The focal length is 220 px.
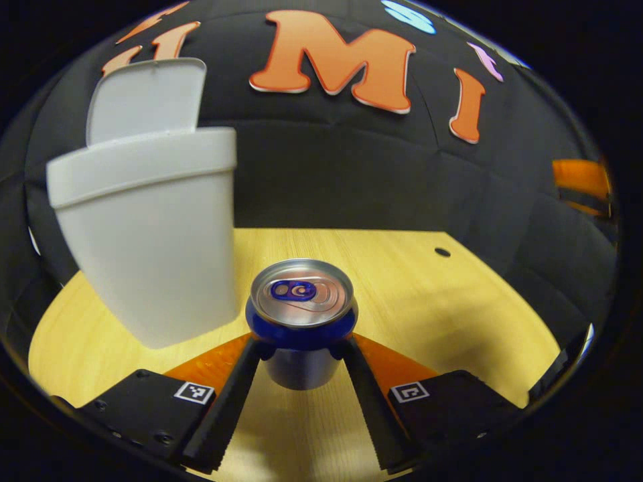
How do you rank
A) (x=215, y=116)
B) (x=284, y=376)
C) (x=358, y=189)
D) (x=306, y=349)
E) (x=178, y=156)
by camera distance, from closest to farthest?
(x=306, y=349), (x=284, y=376), (x=178, y=156), (x=215, y=116), (x=358, y=189)

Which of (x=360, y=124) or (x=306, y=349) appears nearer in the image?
(x=306, y=349)

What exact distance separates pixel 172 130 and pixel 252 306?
1.215 ft

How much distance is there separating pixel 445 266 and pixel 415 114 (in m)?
0.451

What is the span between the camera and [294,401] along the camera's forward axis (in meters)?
0.191

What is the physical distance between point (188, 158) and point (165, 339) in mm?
267

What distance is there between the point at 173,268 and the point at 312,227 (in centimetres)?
43.7

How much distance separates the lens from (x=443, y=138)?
0.436 meters

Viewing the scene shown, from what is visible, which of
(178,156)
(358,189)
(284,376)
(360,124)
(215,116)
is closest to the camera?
(284,376)

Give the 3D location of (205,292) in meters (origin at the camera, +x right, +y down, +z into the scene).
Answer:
(-0.146, 0.075, 0.237)

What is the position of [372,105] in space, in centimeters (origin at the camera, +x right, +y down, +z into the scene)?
(12.3, -33.7, 37.4)

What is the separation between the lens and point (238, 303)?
0.303 metres

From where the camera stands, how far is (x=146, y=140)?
0.379 feet

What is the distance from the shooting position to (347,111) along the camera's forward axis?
0.383m

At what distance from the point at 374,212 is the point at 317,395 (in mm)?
519

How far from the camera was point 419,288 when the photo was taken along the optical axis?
0.432 metres

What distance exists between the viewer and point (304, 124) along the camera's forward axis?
39.2cm

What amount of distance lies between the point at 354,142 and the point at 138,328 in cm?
55.5

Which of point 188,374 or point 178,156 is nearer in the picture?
point 188,374

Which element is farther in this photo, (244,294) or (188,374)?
(244,294)

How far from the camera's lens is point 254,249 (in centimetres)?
50.2

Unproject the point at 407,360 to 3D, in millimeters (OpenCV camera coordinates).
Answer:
(49, 72, 92)

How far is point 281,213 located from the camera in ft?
1.795
